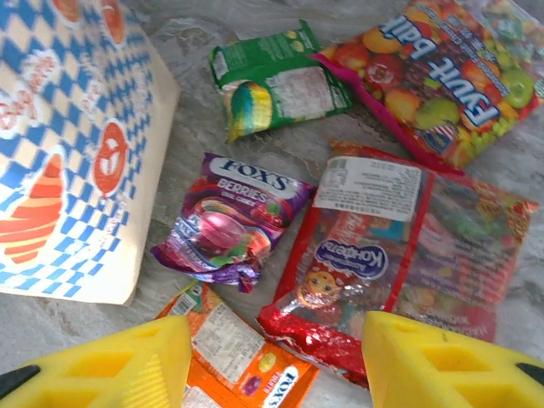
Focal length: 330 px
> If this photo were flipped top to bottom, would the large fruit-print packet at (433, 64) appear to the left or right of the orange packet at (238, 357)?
right
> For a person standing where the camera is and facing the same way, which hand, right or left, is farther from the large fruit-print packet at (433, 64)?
left
